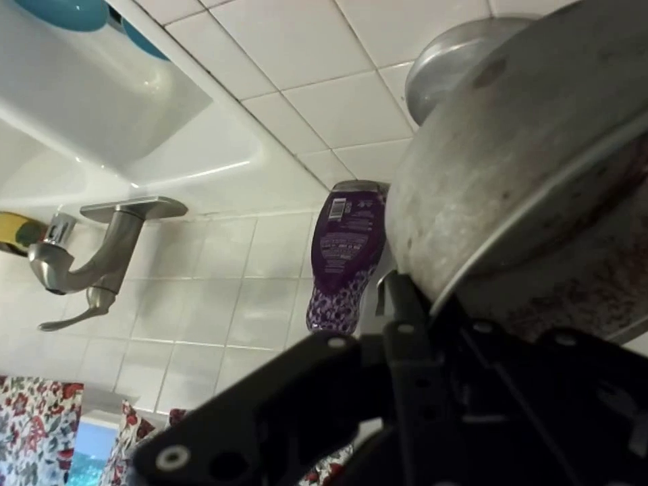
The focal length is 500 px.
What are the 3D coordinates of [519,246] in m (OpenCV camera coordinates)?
(0.086, 0.001, 0.216)

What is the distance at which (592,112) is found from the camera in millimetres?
102

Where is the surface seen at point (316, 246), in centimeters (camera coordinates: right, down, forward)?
(-0.9, 0.4, 64.9)

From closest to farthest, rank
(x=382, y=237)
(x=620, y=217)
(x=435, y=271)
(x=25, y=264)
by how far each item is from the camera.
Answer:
(x=435, y=271)
(x=620, y=217)
(x=382, y=237)
(x=25, y=264)

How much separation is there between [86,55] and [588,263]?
2.753 ft

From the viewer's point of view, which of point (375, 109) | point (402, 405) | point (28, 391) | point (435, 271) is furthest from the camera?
point (28, 391)

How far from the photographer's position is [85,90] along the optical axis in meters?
0.814

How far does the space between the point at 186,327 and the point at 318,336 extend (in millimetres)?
731

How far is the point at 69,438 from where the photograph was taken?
0.764 metres

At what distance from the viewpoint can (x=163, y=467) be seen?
0.082 m

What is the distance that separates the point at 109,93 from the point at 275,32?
516 millimetres

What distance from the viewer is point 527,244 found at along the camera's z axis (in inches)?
8.48

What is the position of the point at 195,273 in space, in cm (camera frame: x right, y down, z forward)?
(-21.9, 5.1, 84.5)

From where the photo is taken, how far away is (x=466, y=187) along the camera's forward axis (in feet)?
0.406

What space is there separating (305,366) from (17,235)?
1103 millimetres

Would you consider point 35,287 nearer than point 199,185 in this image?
No

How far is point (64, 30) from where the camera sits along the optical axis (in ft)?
2.546

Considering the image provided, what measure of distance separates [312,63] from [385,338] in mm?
397

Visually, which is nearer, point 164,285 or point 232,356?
point 232,356

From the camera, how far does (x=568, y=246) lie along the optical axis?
0.215m

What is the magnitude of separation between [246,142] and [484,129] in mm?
588

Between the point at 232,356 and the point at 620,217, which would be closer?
the point at 620,217

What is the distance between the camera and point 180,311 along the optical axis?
82.8cm
